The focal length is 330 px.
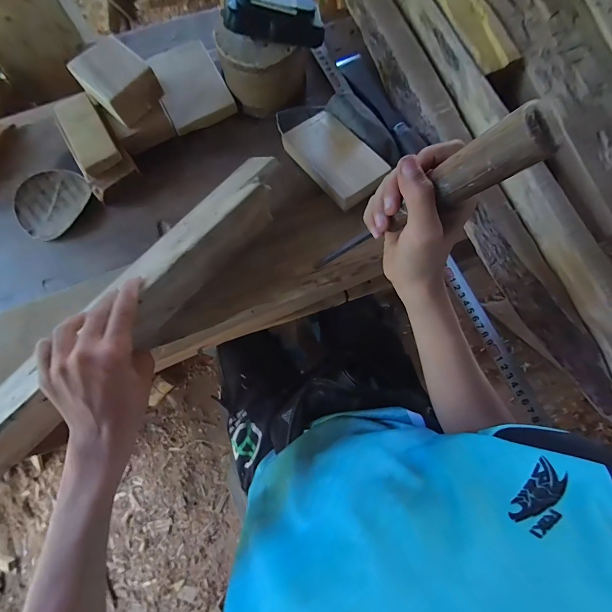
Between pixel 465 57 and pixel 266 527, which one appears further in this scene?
pixel 465 57

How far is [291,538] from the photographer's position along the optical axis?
10.81 inches

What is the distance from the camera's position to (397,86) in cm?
42.7

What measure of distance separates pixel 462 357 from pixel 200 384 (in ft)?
3.17

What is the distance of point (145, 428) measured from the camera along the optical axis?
1084mm

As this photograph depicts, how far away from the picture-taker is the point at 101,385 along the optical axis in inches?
9.90

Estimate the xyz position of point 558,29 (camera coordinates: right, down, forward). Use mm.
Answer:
(317, -348, 418)

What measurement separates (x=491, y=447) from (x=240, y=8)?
1.548 feet

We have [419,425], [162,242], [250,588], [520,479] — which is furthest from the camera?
[419,425]

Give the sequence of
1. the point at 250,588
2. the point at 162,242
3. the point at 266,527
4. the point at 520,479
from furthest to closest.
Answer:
the point at 162,242 → the point at 266,527 → the point at 250,588 → the point at 520,479

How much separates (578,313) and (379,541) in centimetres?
31.0

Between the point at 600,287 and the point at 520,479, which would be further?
the point at 600,287

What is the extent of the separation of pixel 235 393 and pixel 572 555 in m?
0.44

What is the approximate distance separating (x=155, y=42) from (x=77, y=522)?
798mm

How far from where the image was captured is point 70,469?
0.25m

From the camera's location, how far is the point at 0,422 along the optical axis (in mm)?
261

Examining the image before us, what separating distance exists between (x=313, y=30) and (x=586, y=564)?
1.628 ft

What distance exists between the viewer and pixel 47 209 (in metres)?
0.41

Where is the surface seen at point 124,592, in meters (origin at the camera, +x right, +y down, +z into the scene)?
(-0.558, 0.881, 1.020)

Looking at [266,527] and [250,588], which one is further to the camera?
[266,527]

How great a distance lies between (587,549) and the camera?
0.522 ft

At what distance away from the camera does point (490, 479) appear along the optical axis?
223 mm

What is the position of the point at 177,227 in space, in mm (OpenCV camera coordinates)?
(-134, -82, 347)
